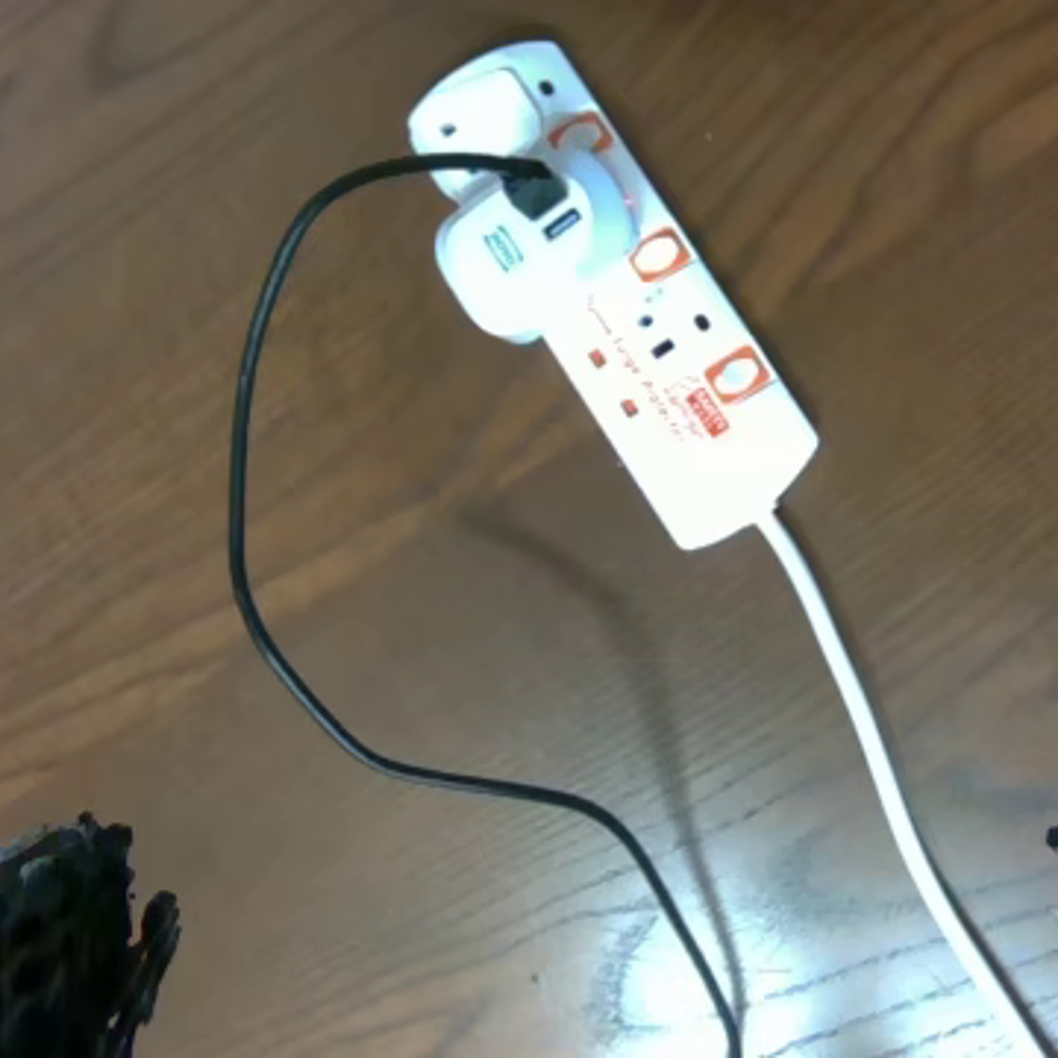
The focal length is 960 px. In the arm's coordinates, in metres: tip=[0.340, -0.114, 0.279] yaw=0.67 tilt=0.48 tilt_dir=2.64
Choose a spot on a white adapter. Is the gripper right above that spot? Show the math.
White adapter: pixel (571, 268)
Where the gripper would land: (716, 623)
Offset right in the image ≈ -0.047 m
Offset up in the image ≈ 0.127 m
Image right, in the arm's axes = (cos(yaw), sin(yaw)) = (cos(0.67), sin(0.67)) = (0.784, 0.621)
Image up, in the arm's axes = (-sin(yaw), cos(yaw)) = (-0.621, 0.784)
Move = offset right × image right + offset up × image up = -0.047 × (0.784, 0.621) + 0.127 × (-0.621, 0.784) = (-0.116, 0.070) m
New position = tip + move = (0.340, -0.114) + (-0.116, 0.070) = (0.224, -0.044) m
Length of the move = √((-0.116)² + 0.070²) = 0.135 m
Lined up (within 0.02 m)? 0.135 ≥ 0.02, so no
